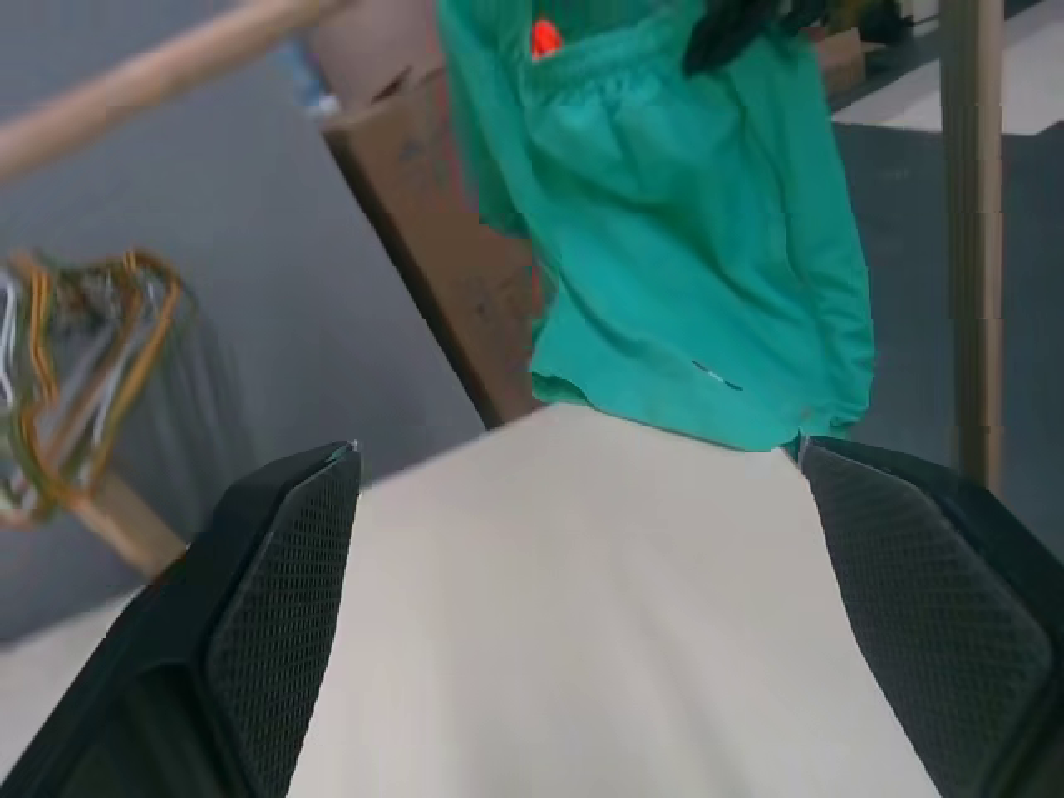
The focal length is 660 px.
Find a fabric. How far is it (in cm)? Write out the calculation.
Location: (682, 203)
Edge pixels: (530, 242), (841, 170)
Span in the image = sqrt((841 - 530)**2 + (242 - 170)**2) = 319 px
Physical span ~ 20.9 cm
Depth = focal length * physical span / span in the image = 660 * 20.9 / 319 = 43.2 cm
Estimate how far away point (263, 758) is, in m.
0.067
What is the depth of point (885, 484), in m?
0.082
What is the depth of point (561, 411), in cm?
48.7
